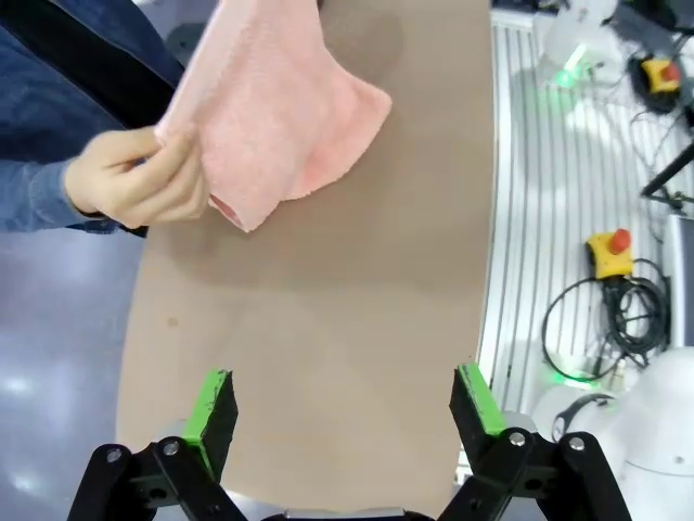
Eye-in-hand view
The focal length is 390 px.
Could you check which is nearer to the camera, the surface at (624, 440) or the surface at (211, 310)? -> the surface at (624, 440)
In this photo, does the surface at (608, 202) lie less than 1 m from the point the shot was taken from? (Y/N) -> Y
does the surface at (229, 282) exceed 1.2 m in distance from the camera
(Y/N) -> N
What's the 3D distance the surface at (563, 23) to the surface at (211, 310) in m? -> approx. 0.921 m
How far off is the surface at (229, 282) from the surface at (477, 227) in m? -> approx. 0.406 m
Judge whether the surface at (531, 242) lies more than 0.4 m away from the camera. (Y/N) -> Y
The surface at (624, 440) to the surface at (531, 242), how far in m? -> approx. 0.427 m
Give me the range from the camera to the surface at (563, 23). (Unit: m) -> approx. 0.647 m
